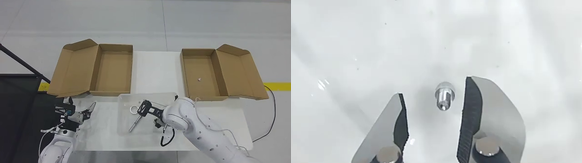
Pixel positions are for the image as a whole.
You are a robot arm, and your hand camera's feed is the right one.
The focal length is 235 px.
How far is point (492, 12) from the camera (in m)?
0.132
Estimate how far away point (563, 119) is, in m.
0.162
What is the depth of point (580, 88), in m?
0.150
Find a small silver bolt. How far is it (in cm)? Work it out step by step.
Position in the image: (442, 96)
Endpoints: (444, 82), (444, 110)
Span in the image = 110 - 82 = 28 px
Physical span: about 1.8 cm
Distance from the camera = focal length * physical span / span in the image = 235 * 1.8 / 28 = 15.1 cm
